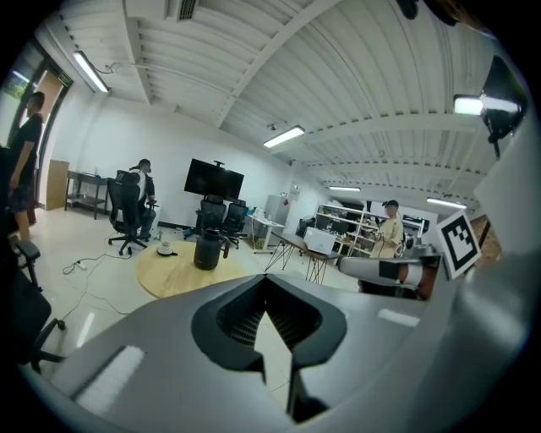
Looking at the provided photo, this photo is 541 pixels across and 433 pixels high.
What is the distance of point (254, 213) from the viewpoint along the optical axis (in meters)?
3.201

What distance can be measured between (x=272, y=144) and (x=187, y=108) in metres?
2.299

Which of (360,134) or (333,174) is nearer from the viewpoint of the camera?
(360,134)

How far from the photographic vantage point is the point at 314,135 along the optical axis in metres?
2.344

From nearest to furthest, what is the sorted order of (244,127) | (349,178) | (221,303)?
(221,303) < (244,127) < (349,178)

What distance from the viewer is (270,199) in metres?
3.850

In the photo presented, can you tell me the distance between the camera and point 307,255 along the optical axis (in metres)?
3.579

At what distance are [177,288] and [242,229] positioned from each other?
2.669 m

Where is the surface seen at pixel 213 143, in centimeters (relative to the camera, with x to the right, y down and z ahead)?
(-140.1, -183.0, 281.8)

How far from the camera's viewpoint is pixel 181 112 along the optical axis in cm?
221.4

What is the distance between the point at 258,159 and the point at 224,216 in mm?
1917

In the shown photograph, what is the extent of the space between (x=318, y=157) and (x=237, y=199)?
2.601 m

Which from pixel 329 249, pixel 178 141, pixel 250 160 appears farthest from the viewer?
pixel 250 160

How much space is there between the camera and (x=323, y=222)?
14.349ft

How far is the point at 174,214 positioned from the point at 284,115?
321.2 centimetres

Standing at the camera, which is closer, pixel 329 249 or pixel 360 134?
pixel 329 249

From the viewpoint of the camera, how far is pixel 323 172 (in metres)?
4.306

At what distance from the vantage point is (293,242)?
1.797 metres

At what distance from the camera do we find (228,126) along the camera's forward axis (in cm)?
286.7

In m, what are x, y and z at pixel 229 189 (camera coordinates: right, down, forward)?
(-0.907, -0.616, 2.821)

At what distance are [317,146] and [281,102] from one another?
150.6 centimetres

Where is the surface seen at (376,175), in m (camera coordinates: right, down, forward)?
(3.221, -1.211, 3.067)

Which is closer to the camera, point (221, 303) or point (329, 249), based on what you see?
point (221, 303)
